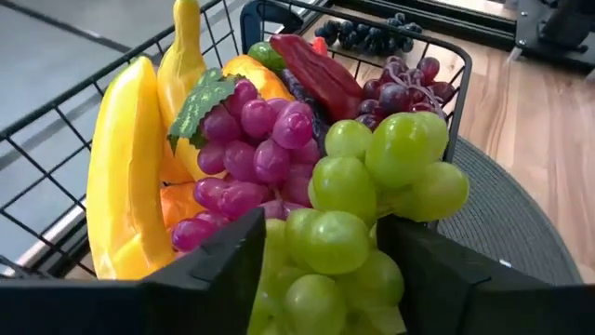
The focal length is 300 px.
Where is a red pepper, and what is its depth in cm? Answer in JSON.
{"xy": [327, 80], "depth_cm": 22.0}
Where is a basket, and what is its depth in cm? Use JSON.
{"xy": [54, 255], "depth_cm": 23.4}
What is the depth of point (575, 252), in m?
0.267
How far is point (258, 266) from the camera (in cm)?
9.2
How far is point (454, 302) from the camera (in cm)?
6.3
